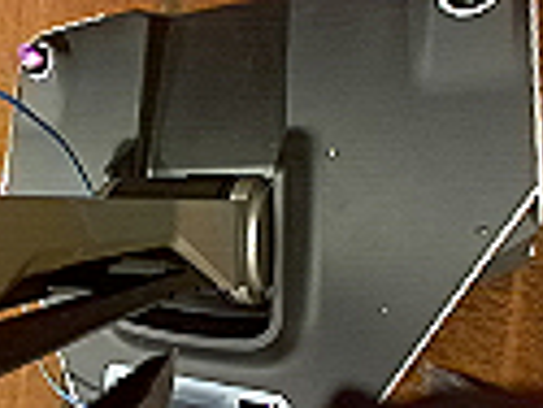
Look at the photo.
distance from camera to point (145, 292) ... 253 millimetres
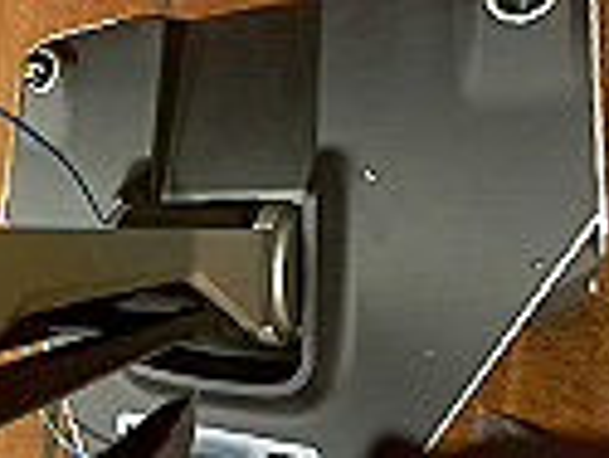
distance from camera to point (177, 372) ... 409 millimetres
